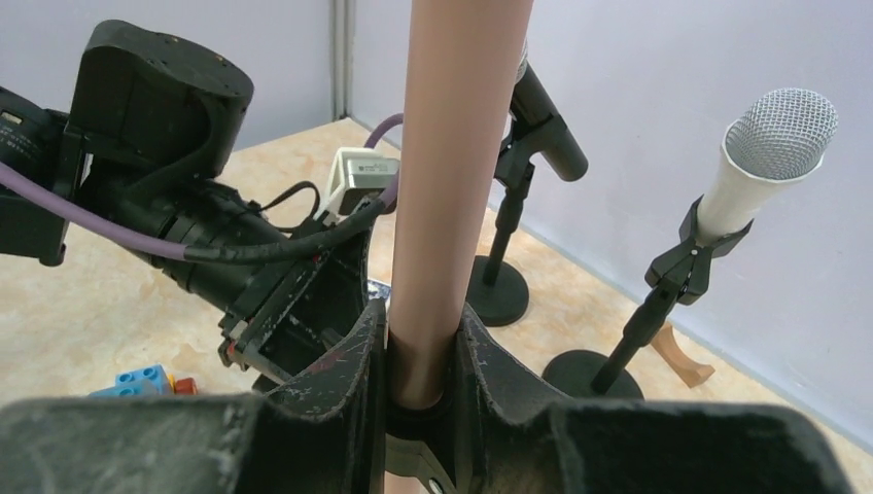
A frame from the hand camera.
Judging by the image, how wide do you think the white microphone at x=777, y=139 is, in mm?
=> 44 millimeters
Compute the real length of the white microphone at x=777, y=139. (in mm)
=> 104 millimeters
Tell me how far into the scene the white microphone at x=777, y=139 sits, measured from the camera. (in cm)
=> 22.8 centimeters
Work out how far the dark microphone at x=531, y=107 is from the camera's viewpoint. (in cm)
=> 37.8 centimeters
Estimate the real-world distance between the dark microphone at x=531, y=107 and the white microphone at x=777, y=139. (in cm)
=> 18.9 centimeters
